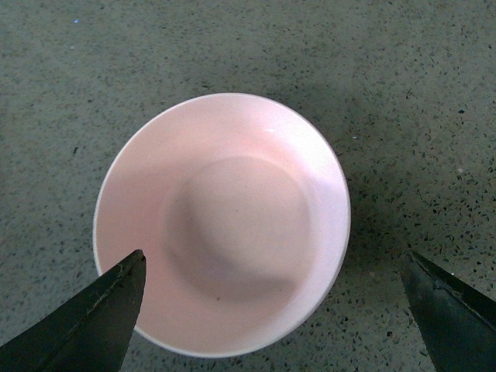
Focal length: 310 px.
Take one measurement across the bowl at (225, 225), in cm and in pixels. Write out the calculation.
Actual span ≈ 11.6 cm
Edge pixels: (152, 118), (293, 329)
Apparent span = √((293 - 152)² + (329 - 118)²) = 254 px
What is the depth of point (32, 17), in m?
0.265
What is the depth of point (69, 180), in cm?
20.2
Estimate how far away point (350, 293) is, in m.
0.156
